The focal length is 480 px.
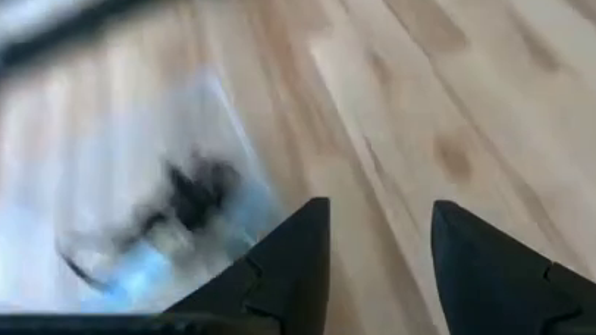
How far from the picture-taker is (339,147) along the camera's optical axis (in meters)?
0.396

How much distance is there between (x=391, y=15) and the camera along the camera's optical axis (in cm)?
45.8

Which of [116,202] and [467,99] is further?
[116,202]

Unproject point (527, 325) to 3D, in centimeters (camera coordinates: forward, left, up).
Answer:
(6.1, -3.1, -2.1)

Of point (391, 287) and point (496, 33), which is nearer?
point (391, 287)

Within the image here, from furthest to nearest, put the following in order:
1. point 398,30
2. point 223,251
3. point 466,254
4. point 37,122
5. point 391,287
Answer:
point 37,122
point 398,30
point 391,287
point 223,251
point 466,254

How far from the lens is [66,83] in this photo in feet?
1.989

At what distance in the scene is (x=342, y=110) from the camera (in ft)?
1.364

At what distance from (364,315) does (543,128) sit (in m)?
0.187

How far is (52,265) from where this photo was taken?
1.470 feet

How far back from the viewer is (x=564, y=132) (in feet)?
1.072

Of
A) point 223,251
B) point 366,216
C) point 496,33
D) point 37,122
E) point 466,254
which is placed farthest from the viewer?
point 37,122

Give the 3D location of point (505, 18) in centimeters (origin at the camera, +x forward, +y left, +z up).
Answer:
(40.3, -18.6, 13.3)

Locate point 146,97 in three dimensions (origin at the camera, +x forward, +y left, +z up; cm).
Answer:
(53.1, 16.3, 7.6)

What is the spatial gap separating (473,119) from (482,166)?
0.044 metres

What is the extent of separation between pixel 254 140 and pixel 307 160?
2.42 inches

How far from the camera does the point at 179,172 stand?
1.444 feet

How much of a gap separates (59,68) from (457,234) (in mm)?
658

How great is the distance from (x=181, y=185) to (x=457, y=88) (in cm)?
24.9

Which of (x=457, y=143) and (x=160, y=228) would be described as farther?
(x=160, y=228)

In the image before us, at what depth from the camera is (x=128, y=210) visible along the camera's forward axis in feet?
1.471

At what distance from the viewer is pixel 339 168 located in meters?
0.385

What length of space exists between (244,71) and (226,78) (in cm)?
2.0
